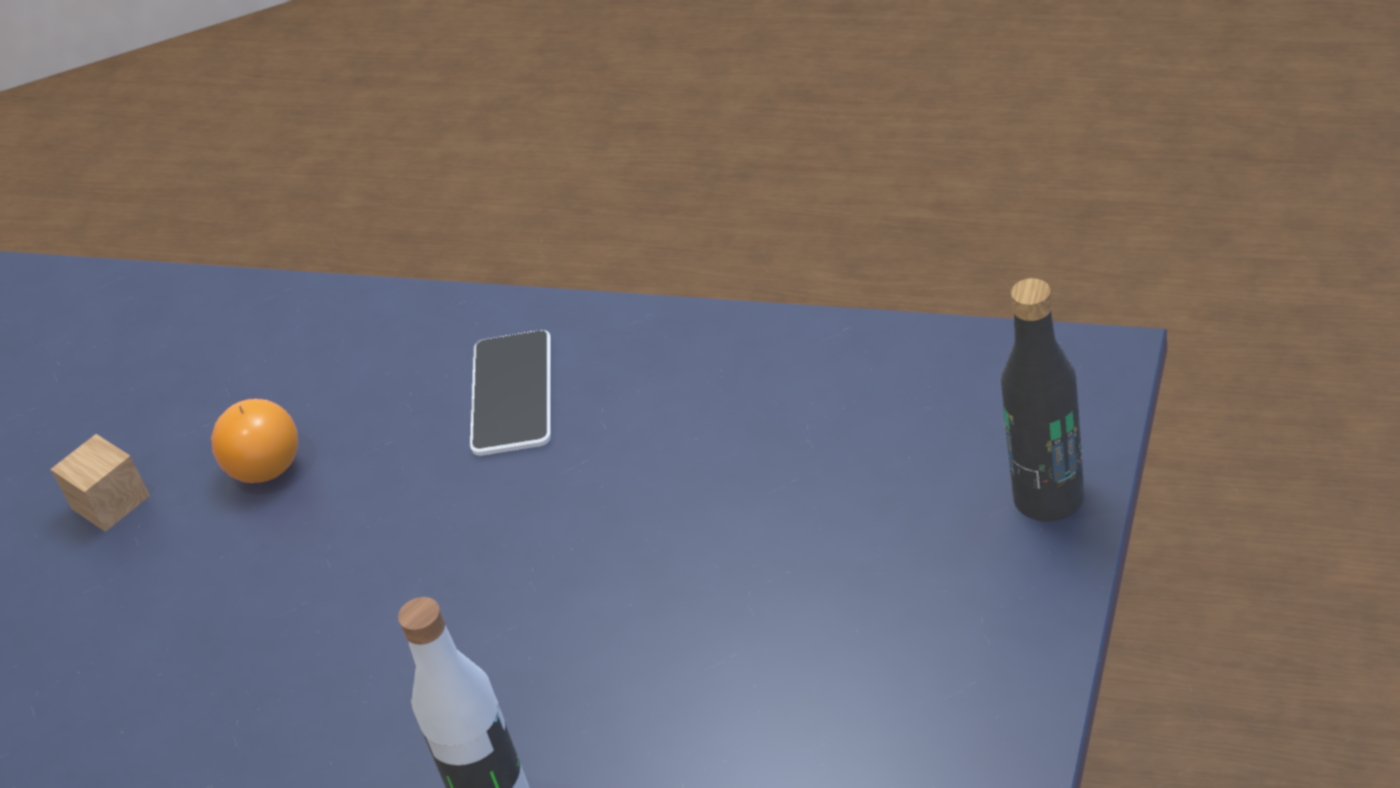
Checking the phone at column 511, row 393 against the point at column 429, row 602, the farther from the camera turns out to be the phone at column 511, row 393.
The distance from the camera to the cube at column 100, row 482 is 1.98 metres.
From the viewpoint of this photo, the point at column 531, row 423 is 2.00 metres away.
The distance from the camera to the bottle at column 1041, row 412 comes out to 1.73 metres.
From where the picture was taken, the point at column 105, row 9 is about 3.86 metres away.
